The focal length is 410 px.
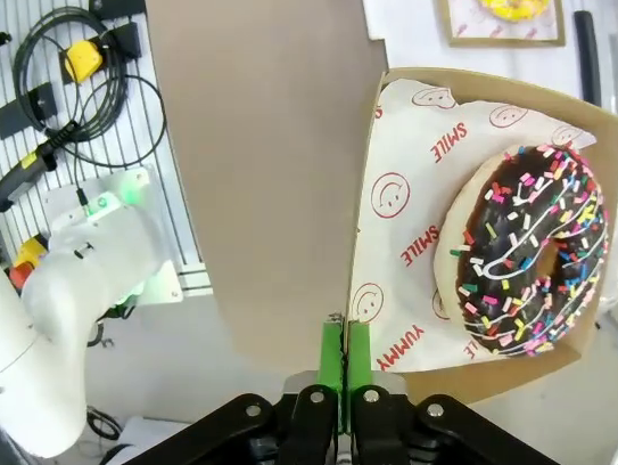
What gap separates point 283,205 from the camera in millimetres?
481

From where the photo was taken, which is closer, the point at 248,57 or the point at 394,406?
the point at 394,406

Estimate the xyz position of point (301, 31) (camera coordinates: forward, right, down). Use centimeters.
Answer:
(41.1, -1.0, -21.7)

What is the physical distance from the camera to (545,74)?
0.393 metres

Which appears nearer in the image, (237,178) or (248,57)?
(248,57)

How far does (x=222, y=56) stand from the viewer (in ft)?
1.395

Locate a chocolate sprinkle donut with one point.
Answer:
[530,250]

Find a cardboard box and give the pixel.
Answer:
(418, 237)

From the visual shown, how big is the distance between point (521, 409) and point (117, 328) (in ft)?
6.131

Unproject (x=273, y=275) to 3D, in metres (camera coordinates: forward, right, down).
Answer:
(0.513, -0.044, 0.053)

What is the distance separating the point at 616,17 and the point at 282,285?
1.785 ft

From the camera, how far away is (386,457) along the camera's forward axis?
0.083m

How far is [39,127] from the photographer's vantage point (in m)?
0.586

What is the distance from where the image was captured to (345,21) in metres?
0.404

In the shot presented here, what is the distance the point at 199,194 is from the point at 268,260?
116mm

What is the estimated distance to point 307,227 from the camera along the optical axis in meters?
0.487

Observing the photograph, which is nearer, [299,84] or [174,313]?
[299,84]

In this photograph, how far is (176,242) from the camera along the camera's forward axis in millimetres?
667

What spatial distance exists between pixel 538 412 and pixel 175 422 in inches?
69.69
